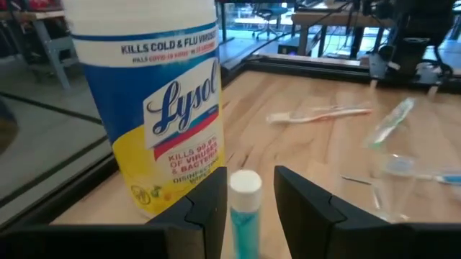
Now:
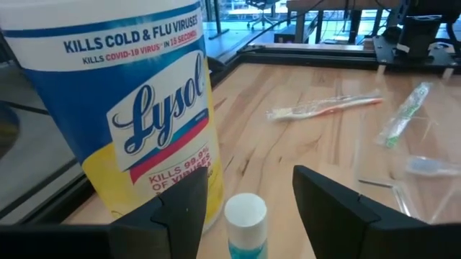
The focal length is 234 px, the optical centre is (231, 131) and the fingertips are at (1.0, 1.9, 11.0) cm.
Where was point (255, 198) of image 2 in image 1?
[253, 173]
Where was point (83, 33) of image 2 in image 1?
[137, 40]
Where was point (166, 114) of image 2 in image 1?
[187, 105]
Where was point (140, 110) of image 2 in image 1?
[169, 100]
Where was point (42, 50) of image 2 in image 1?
[104, 51]
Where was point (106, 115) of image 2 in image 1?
[142, 102]
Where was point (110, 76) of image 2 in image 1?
[150, 73]
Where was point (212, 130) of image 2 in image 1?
[220, 123]
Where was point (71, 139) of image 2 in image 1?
[108, 121]
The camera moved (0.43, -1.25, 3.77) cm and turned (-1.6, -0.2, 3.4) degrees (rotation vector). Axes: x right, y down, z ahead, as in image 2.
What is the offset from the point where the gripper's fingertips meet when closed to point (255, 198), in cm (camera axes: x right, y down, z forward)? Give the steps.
Same point in image 1: (253, 173)
Lens distortion: small
Without the rotation = (253, 173) rotated by (1.6, 0.2, -3.4) degrees = (256, 165)
Shift in y = 165 - 198 = -33 px
Pixels from centre = 165 - 131 = 34 px
Depth = (focal length * move down - pixels from centre * move ahead) / shift = (234 * (-1.25) - 34 * 3.77) / (-33) = (-292.5 - 128.18) / (-33) = -420.68 / (-33) = 12.7 cm
Right of the camera = (x - centre x) * depth / focal length = (255 - 231) * 12.7 / 234 = 1.3 cm
Down from the camera = (y - centre y) * depth / focal length = (198 - 131) * 12.7 / 234 = 3.6 cm
From the fingertips = (right, down, depth) - fingertips = (1.3, 3.6, 12.7) - (1.0, 1.9, 11.0) = (0.3, 1.7, 1.7) cm
Between the fingers? no
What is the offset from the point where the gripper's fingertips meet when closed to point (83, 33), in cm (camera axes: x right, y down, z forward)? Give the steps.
Same point in image 1: (137, 40)
Lens distortion: small
Without the rotation = (137, 40) rotated by (1.6, 0.2, -3.4) degrees = (131, 38)
Shift in x = 131 - 83 = 48 px
Pixels from centre = 131 - 231 = -100 px
Depth = (focal length * move right - pixels from centre * move ahead) / shift = (234 * 0.43 - (-100) * 3.77) / 48 = (100.62 - (-377)) / 48 = 477.62 / 48 = 10.0 cm
Right of the camera = (x - centre x) * depth / focal length = (83 - 231) * 10.0 / 234 = -6.3 cm
Down from the camera = (y - centre y) * depth / focal length = (33 - 131) * 10.0 / 234 = -4.2 cm
From the fingertips = (right, down, depth) - fingertips = (-6.3, -4.2, 10.0) - (1.0, 1.9, 11.0) = (-7.3, -6.1, -1.0) cm
Between the fingers? no
